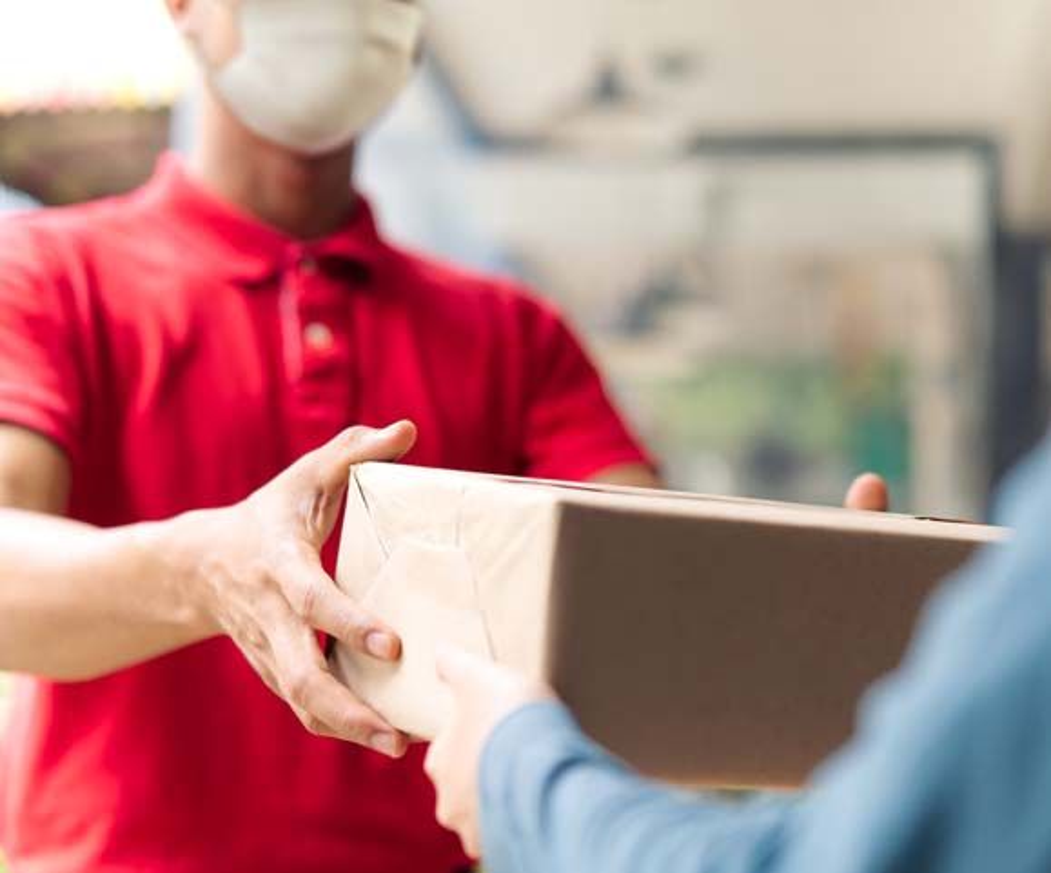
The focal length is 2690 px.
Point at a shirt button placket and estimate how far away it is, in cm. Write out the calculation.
Pixel: (320, 351)
Opposite edges: (313, 255), (324, 440)
Size in pixels = √((324 − 313)² + (440 − 255)²) = 185 px
Real size ≈ 13.4 cm
Depth = focal length × real size / size in pixels = 2690 × 13.4 / 185 = 194.8 cm
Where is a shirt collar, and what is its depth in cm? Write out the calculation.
Pixel: (253, 235)
Opposite edges: (142, 195), (378, 264)
Size in pixels = √((378 − 142)² + (264 − 195)²) = 246 px
Real size ≈ 18.5 cm
Depth = focal length × real size / size in pixels = 2690 × 18.5 / 246 = 202.3 cm
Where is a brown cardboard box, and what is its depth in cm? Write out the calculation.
Pixel: (645, 612)
Opposite edges: (340, 574), (906, 639)
Size in pixels = √((906 − 340)² + (639 − 574)²) = 570 px
Real size ≈ 29.9 cm
Depth = focal length × real size / size in pixels = 2690 × 29.9 / 570 = 141.1 cm
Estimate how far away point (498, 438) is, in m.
2.025
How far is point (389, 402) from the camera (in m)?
1.978
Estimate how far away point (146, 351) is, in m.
1.892
